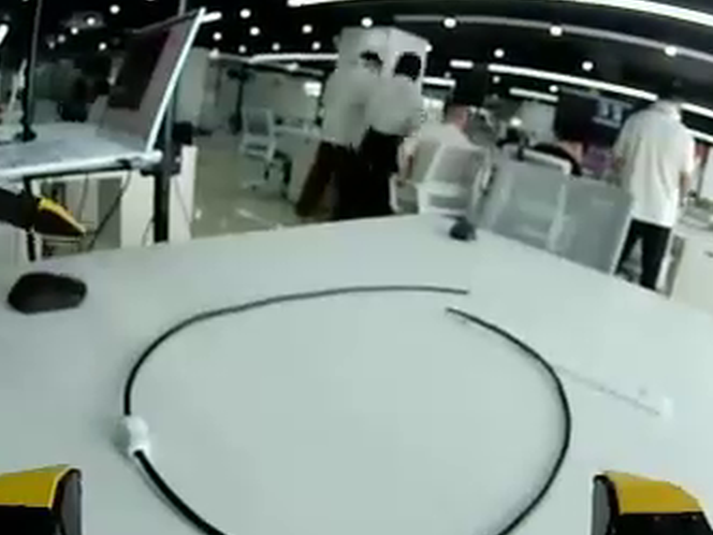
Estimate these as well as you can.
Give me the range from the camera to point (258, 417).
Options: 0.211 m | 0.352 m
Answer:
0.352 m
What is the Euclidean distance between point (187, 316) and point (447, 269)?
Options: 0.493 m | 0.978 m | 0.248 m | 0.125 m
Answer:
0.493 m
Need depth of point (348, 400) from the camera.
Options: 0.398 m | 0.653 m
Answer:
0.398 m
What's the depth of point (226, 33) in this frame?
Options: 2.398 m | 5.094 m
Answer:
5.094 m
